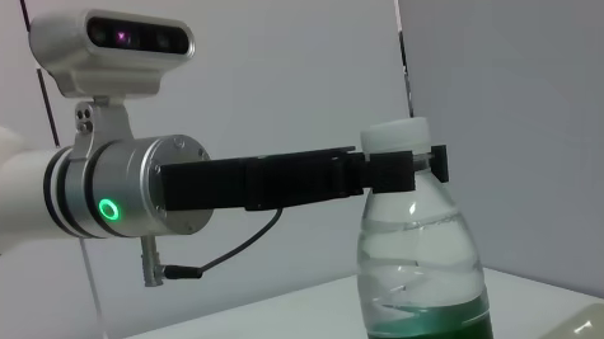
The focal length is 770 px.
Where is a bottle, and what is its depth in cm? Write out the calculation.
Location: (421, 278)
Opposite edges: (366, 324), (487, 303)
Span in pixels = √((487 − 366)² + (324 − 303)²) = 123 px
True span ≈ 5.6 cm
Distance = focal length × true span ÷ span in pixels = 770 × 5.6 ÷ 123 = 35.1 cm
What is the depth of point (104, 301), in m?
0.847
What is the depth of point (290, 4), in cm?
86.2
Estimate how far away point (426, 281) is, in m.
0.341
